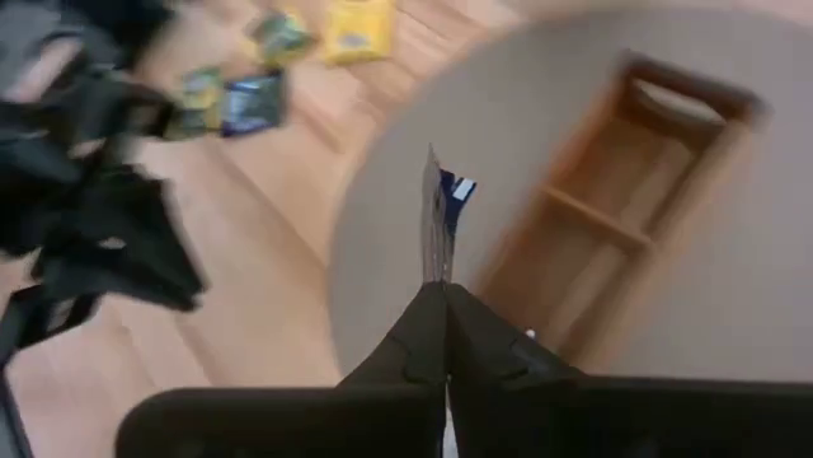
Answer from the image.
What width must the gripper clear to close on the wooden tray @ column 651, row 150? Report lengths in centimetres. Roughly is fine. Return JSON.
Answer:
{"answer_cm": 7}
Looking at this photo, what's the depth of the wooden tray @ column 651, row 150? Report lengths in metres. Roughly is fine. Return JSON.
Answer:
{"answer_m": 0.26}
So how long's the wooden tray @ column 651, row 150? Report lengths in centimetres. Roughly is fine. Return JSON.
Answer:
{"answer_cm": 17}
